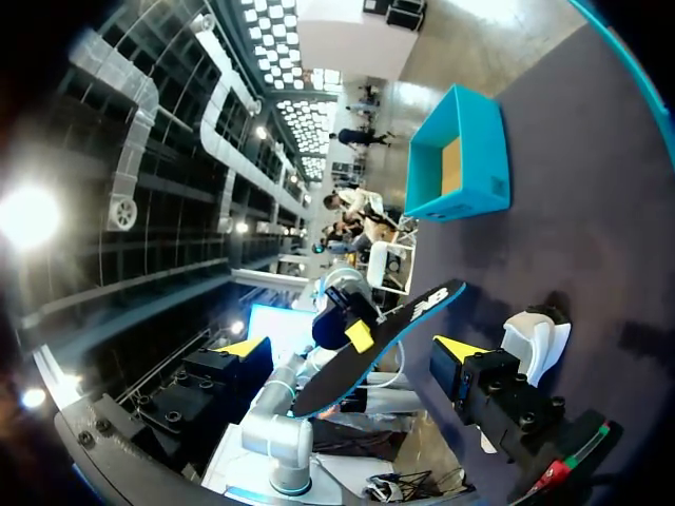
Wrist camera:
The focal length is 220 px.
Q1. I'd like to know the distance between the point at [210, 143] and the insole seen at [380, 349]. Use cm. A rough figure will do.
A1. Looks like 590 cm.

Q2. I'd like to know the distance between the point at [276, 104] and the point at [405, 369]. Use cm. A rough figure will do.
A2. Looks like 862 cm.

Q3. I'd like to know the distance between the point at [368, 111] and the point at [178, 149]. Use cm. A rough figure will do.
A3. Looks like 606 cm.

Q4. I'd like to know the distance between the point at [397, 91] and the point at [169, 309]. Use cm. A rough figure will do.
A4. Looks like 781 cm.

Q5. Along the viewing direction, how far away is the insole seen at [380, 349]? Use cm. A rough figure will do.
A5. Approximately 23 cm.

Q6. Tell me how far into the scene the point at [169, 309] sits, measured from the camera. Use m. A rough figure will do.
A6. The depth is 3.84 m.

